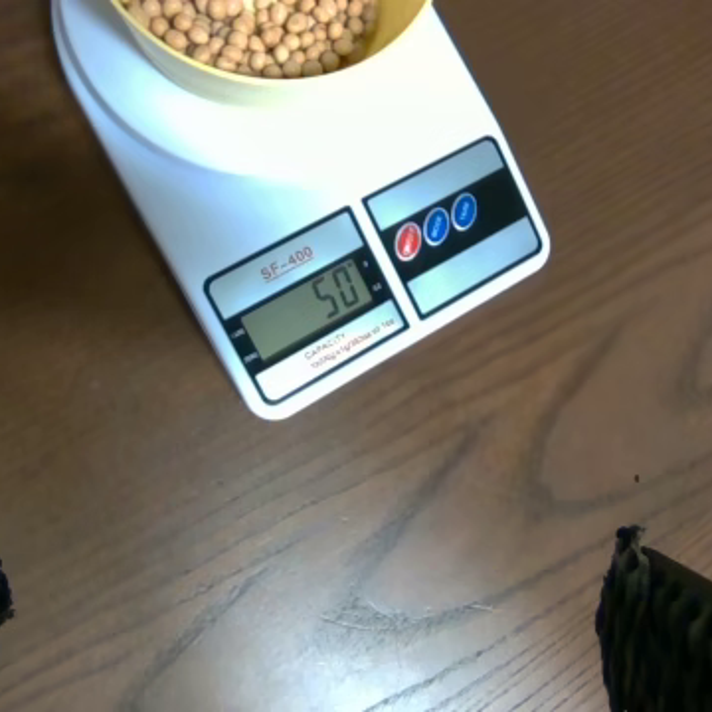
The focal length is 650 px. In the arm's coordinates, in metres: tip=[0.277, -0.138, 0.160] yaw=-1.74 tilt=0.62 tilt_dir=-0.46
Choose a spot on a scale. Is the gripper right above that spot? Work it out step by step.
Scale: pixel (339, 214)
Spot straight below the gripper: (223, 497)
Offset right in the picture ≈ 0.041 m
Offset up in the picture ≈ 0.111 m
Picture right, in the arm's axes = (cos(yaw), sin(yaw)) = (cos(-1.74), sin(-1.74)) = (-0.168, -0.986)
Picture up, in the arm's axes = (-sin(yaw), cos(yaw)) = (0.986, -0.168)
Move = offset right × picture right + offset up × picture up = 0.041 × (-0.168, -0.986) + 0.111 × (0.986, -0.168) = (0.103, -0.059) m
Goal = tip + move = (0.277, -0.138) + (0.103, -0.059) = (0.380, -0.197) m
Distance to move = √(0.103² + (-0.059)²) = 0.119 m
Lined up (within 0.02 m)? 0.119 ≥ 0.02, so no
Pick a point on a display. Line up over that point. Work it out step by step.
Display: pixel (331, 293)
Spot straight below the gripper: (223, 497)
Offset right in the picture ≈ 0.039 m
Offset up in the picture ≈ 0.080 m
Picture right, in the arm's axes = (cos(yaw), sin(yaw)) = (cos(-1.74), sin(-1.74)) = (-0.168, -0.986)
Picture up, in the arm's axes = (-sin(yaw), cos(yaw)) = (0.986, -0.168)
Move = offset right × picture right + offset up × picture up = 0.039 × (-0.168, -0.986) + 0.080 × (0.986, -0.168) = (0.072, -0.052) m
Goal = tip + move = (0.277, -0.138) + (0.072, -0.052) = (0.349, -0.190) m
Distance to move = √(0.072² + (-0.052)²) = 0.089 m
Lined up before the move (within 0.02 m)? 0.089 ≥ 0.02, so no
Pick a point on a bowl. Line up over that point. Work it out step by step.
Bowl: pixel (220, 86)
Spot straight below the gripper: (223, 497)
Offset right in the picture ≈ -0.010 m
Offset up in the picture ≈ 0.131 m
Picture right, in the arm's axes = (cos(yaw), sin(yaw)) = (cos(-1.74), sin(-1.74)) = (-0.168, -0.986)
Picture up, in the arm's axes = (-sin(yaw), cos(yaw)) = (0.986, -0.168)
Move = offset right × picture right + offset up × picture up = -0.010 × (-0.168, -0.986) + 0.131 × (0.986, -0.168) = (0.131, -0.012) m
Goal = tip + move = (0.277, -0.138) + (0.131, -0.012) = (0.408, -0.150) m
Distance to move = √(0.131² + (-0.012)²) = 0.132 m
Lined up before the move (within 0.02 m)? 0.132 ≥ 0.02, so no
